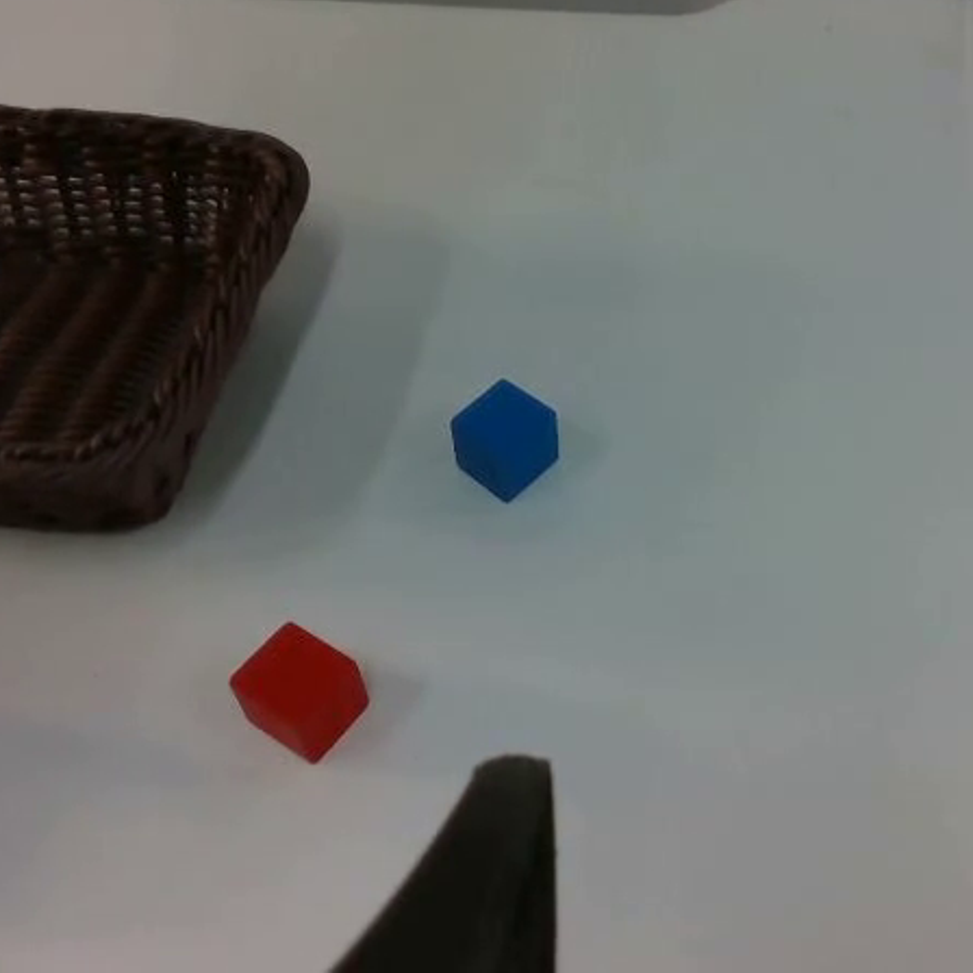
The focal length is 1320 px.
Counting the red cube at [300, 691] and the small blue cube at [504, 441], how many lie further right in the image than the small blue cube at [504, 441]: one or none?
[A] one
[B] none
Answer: B
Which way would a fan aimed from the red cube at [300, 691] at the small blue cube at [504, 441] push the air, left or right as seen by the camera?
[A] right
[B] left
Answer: A
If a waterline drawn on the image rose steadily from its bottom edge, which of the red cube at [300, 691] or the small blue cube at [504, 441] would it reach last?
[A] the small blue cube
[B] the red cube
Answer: A
